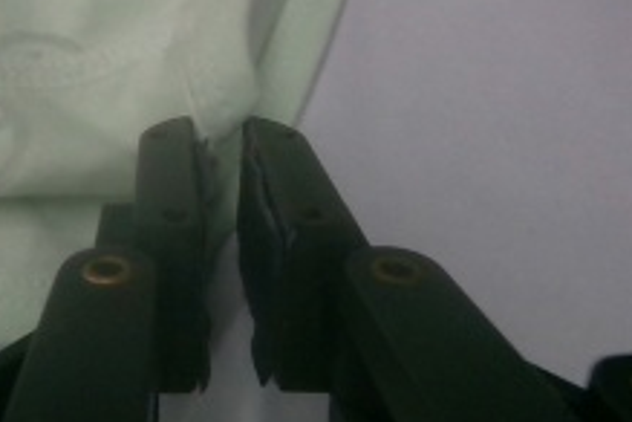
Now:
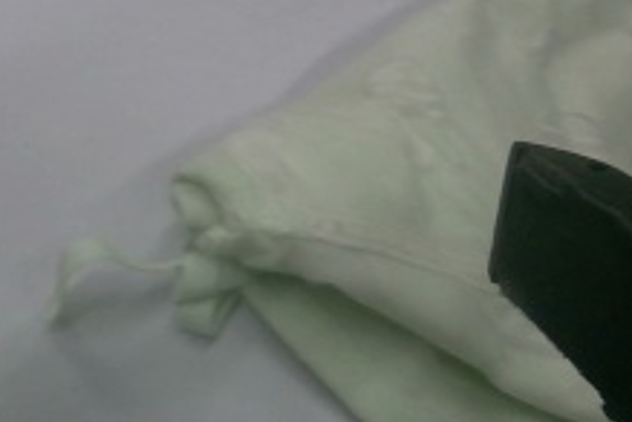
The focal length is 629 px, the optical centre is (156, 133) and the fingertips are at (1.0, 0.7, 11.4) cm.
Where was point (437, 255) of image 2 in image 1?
out of view
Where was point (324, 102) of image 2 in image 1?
out of view
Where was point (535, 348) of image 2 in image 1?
out of view
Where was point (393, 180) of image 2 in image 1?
out of view
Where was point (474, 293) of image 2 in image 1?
out of view
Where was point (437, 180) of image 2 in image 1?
out of view
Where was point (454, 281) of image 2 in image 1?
out of view
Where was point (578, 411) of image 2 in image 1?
[25, 182]
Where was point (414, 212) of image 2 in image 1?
out of view
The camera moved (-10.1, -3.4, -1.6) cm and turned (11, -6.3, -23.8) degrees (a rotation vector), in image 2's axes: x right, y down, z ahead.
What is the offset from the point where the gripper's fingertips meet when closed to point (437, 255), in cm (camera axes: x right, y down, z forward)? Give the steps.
Match in image 1: out of view, so can't triangulate
Depth by eye ≈ 12.7 cm
Right of the camera = (x - centre x) * depth / focal length = (437 - 156) * 12.7 / 629 = 5.7 cm
Down from the camera = (y - centre y) * depth / focal length = (255 - 133) * 12.7 / 629 = 2.5 cm
From the fingertips = (right, down, depth) - fingertips = (5.7, 2.5, 12.7) - (1.0, 0.7, 11.4) = (4.7, 1.8, 1.3) cm
Is that point where the fingertips would close? no
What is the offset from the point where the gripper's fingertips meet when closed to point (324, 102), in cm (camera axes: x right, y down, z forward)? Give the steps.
Match in image 1: out of view, so can't triangulate
Depth by eye ≈ 15.1 cm
Right of the camera = (x - centre x) * depth / focal length = (324 - 156) * 15.1 / 629 = 4.0 cm
Down from the camera = (y - centre y) * depth / focal length = (102 - 133) * 15.1 / 629 = -0.7 cm
From the fingertips = (right, down, depth) - fingertips = (4.0, -0.7, 15.1) - (1.0, 0.7, 11.4) = (3.0, -1.4, 3.7) cm
Is that point where the fingertips would close? no
